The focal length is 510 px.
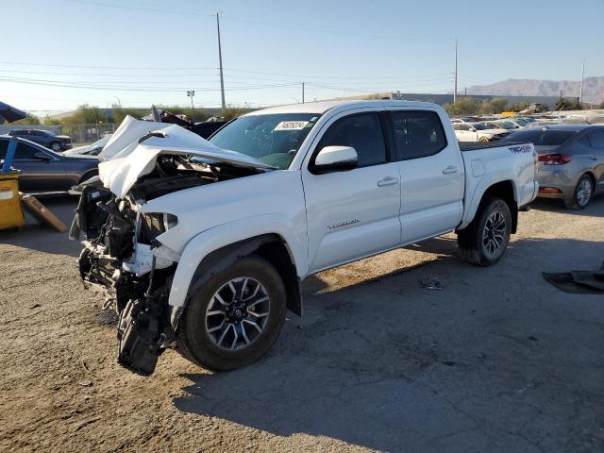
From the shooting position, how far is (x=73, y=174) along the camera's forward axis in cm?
1157

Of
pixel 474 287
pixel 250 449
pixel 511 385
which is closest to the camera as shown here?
pixel 250 449

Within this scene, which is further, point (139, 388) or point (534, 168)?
point (534, 168)

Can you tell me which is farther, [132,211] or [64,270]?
[64,270]

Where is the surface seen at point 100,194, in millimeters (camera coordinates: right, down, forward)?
(-1870, -293, 4719)

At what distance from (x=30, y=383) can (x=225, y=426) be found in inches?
63.1

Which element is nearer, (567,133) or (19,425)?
(19,425)

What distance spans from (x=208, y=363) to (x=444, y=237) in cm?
530

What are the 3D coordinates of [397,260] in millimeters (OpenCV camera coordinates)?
(1292, 452, 6855)

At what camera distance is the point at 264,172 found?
4137 mm

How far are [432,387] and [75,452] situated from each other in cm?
234

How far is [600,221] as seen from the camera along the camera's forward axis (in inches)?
361

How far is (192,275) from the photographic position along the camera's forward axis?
11.3ft

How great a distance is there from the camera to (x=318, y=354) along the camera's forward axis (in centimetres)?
416

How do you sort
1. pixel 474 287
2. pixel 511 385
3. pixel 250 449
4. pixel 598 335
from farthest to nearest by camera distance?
pixel 474 287
pixel 598 335
pixel 511 385
pixel 250 449

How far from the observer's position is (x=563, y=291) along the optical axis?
5555 millimetres

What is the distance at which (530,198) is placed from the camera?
707cm

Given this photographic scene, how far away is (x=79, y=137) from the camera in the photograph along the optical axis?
51.0 m

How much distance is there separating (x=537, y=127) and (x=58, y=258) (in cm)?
998

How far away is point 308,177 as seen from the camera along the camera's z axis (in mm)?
4250

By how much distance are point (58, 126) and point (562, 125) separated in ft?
166

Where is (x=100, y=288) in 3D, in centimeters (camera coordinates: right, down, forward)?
(-162, 50, 408)

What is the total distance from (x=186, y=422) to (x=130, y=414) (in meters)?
0.39
